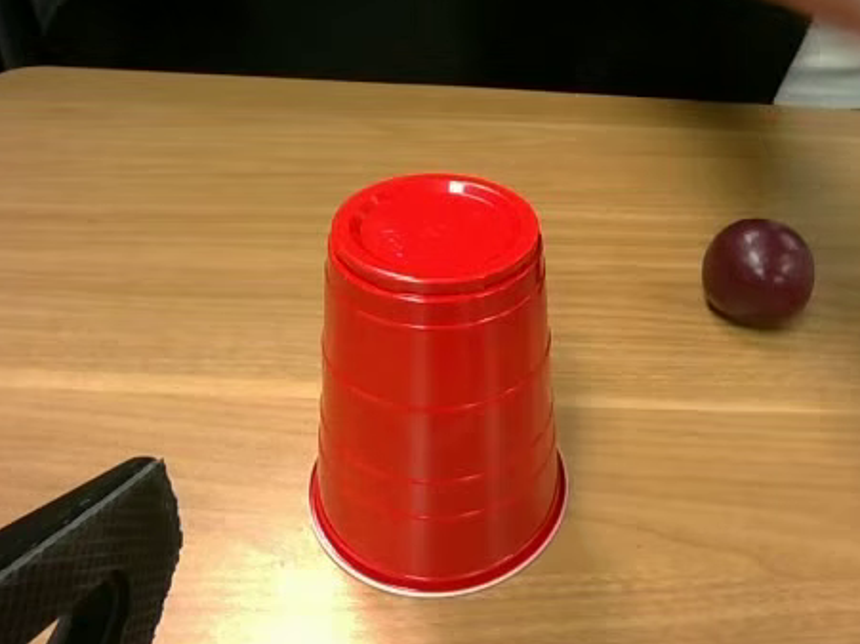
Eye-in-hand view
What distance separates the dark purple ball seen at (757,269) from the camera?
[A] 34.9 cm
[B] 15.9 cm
A
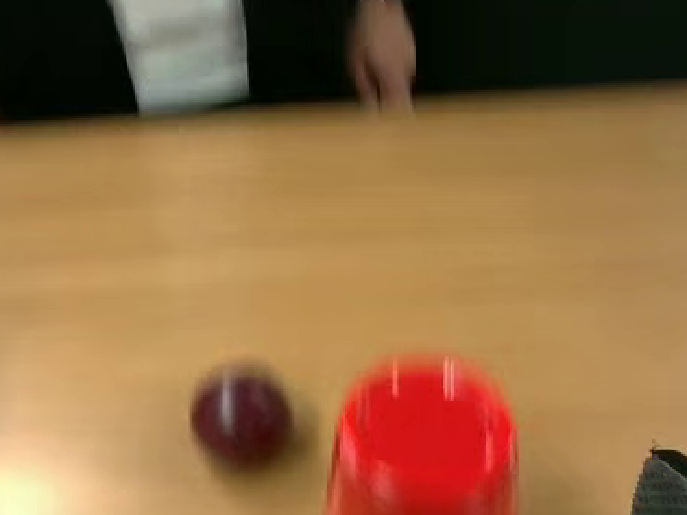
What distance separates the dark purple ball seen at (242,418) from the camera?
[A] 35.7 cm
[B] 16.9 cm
A
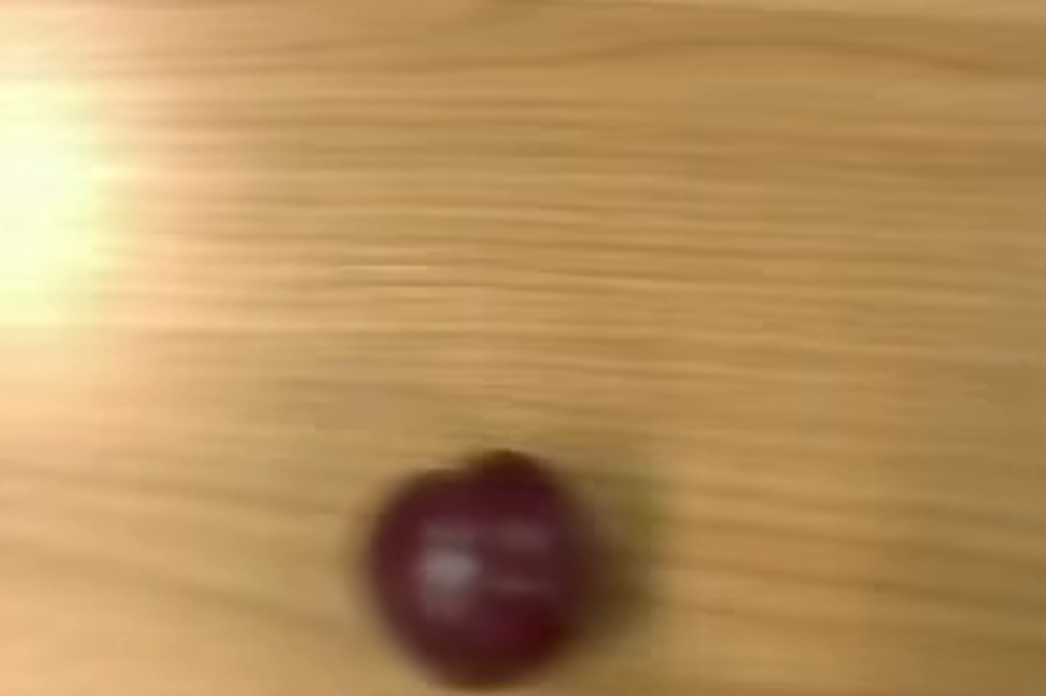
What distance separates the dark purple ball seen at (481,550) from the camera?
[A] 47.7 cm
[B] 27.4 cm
B
